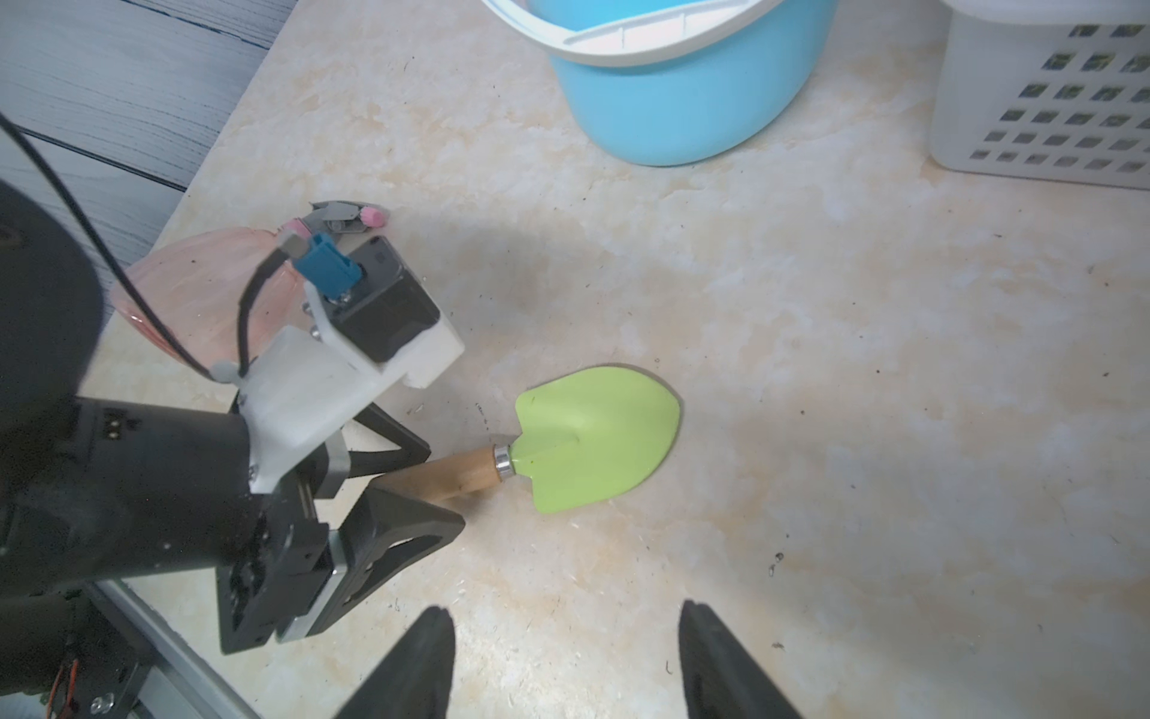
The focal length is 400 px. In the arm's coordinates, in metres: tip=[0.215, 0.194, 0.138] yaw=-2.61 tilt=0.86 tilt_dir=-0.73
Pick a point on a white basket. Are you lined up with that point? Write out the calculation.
White basket: pixel (1044, 91)
Where the gripper would land, going straight down: (649, 573)
Error right in the image ≈ 0.170 m
Error up in the image ≈ 0.171 m
Image right, in the arm's axes = (cos(yaw), sin(yaw)) = (cos(-2.61), sin(-2.61)) = (-0.862, -0.507)
Image up, in the arm's axes = (-sin(yaw), cos(yaw)) = (0.507, -0.862)
Move = error right * image right + error up * image up = 0.170 * (-0.862, -0.507) + 0.171 * (0.507, -0.862) = (-0.060, -0.234) m
New position = tip + move = (0.215, 0.194) + (-0.060, -0.234) = (0.155, -0.040) m
Distance to move = sqrt((-0.060)^2 + (-0.234)^2) = 0.242 m
Lined up (within 0.02 m)? 0.242 >= 0.02, so no
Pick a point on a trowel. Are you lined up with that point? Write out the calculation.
Trowel: pixel (601, 417)
Where the gripper would land, going straight down: (649, 573)
Error right in the image ≈ -0.023 m
Error up in the image ≈ 0.077 m
Image right, in the arm's axes = (cos(yaw), sin(yaw)) = (cos(-2.61), sin(-2.61)) = (-0.862, -0.507)
Image up, in the arm's axes = (-sin(yaw), cos(yaw)) = (0.507, -0.862)
Move = error right * image right + error up * image up = -0.023 * (-0.862, -0.507) + 0.077 * (0.507, -0.862) = (0.059, -0.055) m
New position = tip + move = (0.215, 0.194) + (0.059, -0.055) = (0.274, 0.139) m
Distance to move = sqrt(0.059^2 + (-0.055)^2) = 0.081 m
Lined up (within 0.02 m)? 0.081 >= 0.02, so no
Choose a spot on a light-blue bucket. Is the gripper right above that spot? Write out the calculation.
Light-blue bucket: pixel (668, 111)
Where the gripper would land, going straight down: (649, 573)
Error right in the image ≈ 0.032 m
Error up in the image ≈ 0.220 m
Image right, in the arm's axes = (cos(yaw), sin(yaw)) = (cos(-2.61), sin(-2.61)) = (-0.862, -0.507)
Image up, in the arm's axes = (-sin(yaw), cos(yaw)) = (0.507, -0.862)
Move = error right * image right + error up * image up = 0.032 * (-0.862, -0.507) + 0.220 * (0.507, -0.862) = (0.084, -0.206) m
New position = tip + move = (0.215, 0.194) + (0.084, -0.206) = (0.299, -0.012) m
Distance to move = sqrt(0.084^2 + (-0.206)^2) = 0.222 m
Lined up (within 0.02 m)? 0.222 >= 0.02, so no
